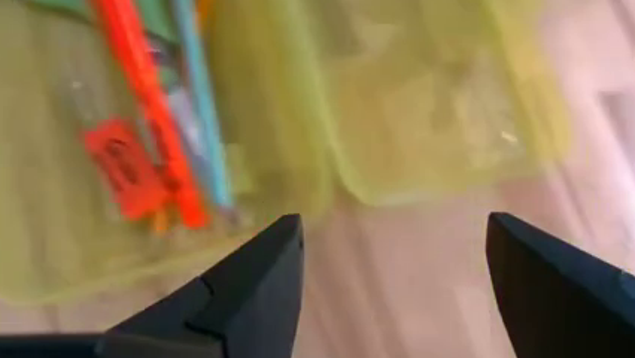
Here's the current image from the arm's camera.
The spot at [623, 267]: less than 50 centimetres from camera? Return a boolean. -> True
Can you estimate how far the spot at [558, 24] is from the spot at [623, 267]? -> 15.3 centimetres.
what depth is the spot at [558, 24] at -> 29.1 centimetres.
